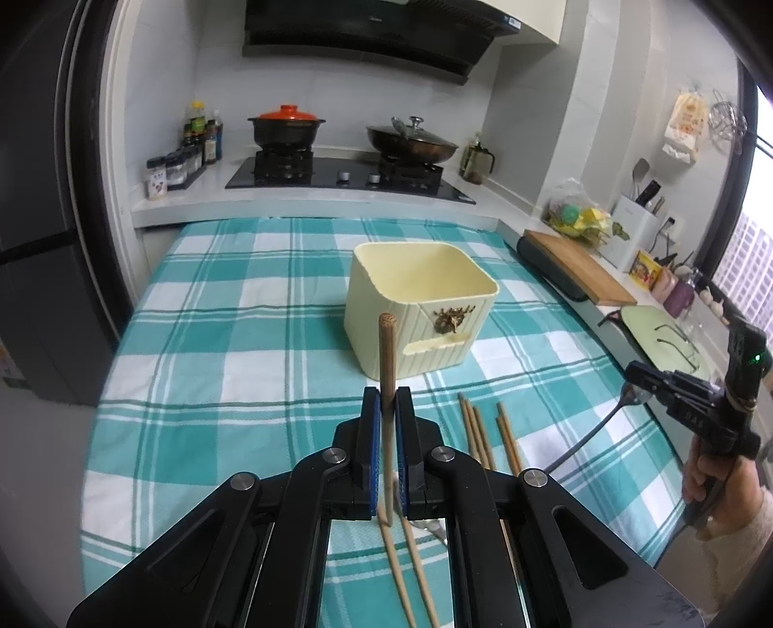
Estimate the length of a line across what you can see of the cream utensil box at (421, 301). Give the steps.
Physical span ≈ 17.9 cm
Endpoints: (420, 241), (423, 373)
Apparent span = √((423 - 420)² + (373 - 241)²) = 132 px
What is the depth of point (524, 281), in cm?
64.9
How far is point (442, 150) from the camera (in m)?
0.825
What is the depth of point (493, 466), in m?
0.288
